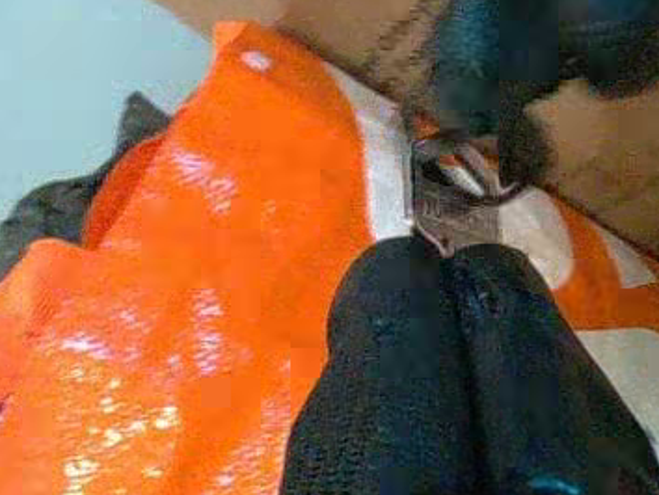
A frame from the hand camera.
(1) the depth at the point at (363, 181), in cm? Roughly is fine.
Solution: Around 30 cm.
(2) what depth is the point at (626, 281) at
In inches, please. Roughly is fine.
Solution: 15 in.
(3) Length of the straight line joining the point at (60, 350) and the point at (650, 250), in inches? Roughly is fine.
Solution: 13 in or so.
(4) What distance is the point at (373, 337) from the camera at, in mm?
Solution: 69 mm.
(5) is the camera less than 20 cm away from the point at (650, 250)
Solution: No
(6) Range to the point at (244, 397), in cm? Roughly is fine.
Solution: It's roughly 24 cm from the lens.
